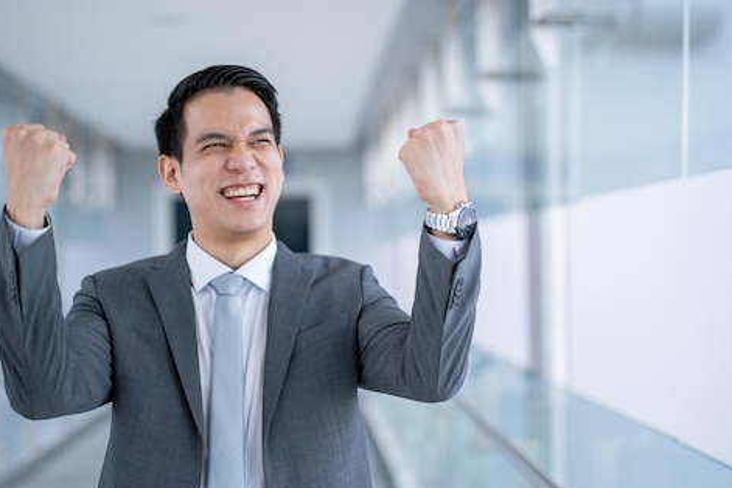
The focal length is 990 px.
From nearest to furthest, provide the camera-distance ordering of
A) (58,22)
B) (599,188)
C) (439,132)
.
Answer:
1. (439,132)
2. (599,188)
3. (58,22)

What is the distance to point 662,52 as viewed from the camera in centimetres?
207

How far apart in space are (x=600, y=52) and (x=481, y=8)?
6.08 ft

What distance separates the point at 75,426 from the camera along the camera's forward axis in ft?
30.8

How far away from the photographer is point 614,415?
8.08 ft

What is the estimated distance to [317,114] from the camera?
1081cm

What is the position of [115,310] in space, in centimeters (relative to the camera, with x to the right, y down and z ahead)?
(-39, 10, 156)

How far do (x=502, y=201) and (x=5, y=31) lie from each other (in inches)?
163

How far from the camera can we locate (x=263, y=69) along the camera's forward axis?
315 inches

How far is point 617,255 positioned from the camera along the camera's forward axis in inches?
98.7

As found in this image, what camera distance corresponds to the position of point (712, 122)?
5.83ft

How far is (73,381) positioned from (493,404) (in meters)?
2.83

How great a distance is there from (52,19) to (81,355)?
5370 mm

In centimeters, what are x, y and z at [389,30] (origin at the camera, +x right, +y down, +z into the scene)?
(16, -146, 676)

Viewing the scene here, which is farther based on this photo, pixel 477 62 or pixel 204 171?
pixel 477 62

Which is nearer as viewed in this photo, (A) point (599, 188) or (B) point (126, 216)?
(A) point (599, 188)

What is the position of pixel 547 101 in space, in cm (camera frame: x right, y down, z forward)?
(60, -47, 324)

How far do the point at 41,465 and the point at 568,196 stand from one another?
6.31 m

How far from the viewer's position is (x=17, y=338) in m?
1.30

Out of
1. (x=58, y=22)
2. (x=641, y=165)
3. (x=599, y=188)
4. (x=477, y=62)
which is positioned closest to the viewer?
(x=641, y=165)

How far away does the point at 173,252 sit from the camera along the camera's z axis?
5.46ft

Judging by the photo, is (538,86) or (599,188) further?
(538,86)

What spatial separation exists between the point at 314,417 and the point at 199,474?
0.19m
